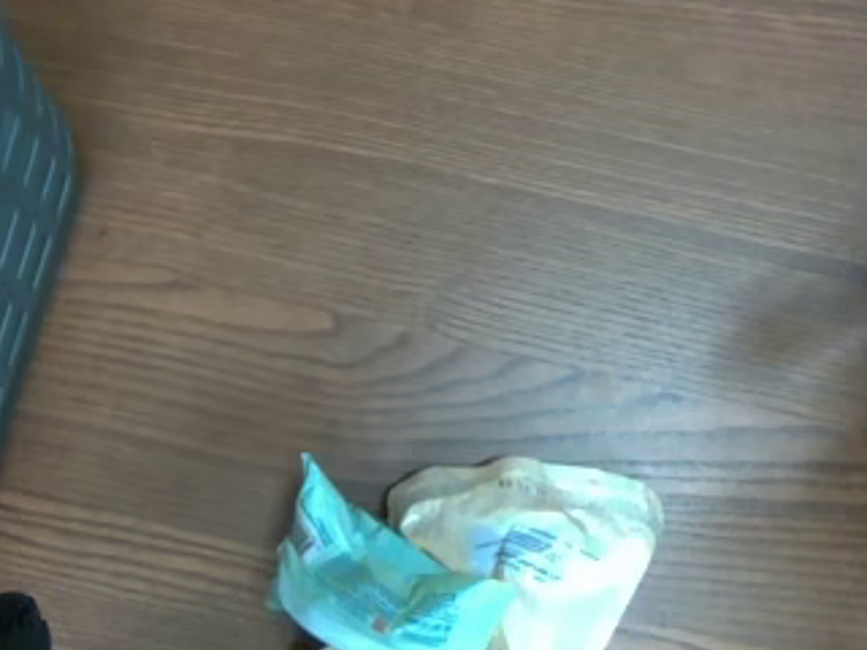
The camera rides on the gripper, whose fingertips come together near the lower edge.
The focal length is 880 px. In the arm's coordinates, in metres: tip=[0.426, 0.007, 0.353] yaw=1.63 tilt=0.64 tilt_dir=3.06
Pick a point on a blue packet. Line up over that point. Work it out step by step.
Blue packet: pixel (410, 616)
Where the gripper would land: (427, 527)
Offset right in the image ~ -0.007 m
Offset up in the image ~ -0.036 m
Image right, in the arm's axes = (cos(yaw), sin(yaw)) = (cos(1.63), sin(1.63)) = (-0.059, 0.998)
Image up, in the arm's axes = (-sin(yaw), cos(yaw)) = (-0.998, -0.059)
Move = offset right * image right + offset up * image up = -0.007 * (-0.059, 0.998) + (-0.036) * (-0.998, -0.059) = (0.036, -0.005) m
Target = tip + move = (0.426, 0.007) + (0.036, -0.005) = (0.462, 0.002) m
Length of the move = sqrt(0.036**2 + (-0.005)**2) = 0.036 m
Lined up before moving (within 0.02 m)? 0.036 >= 0.02, so no
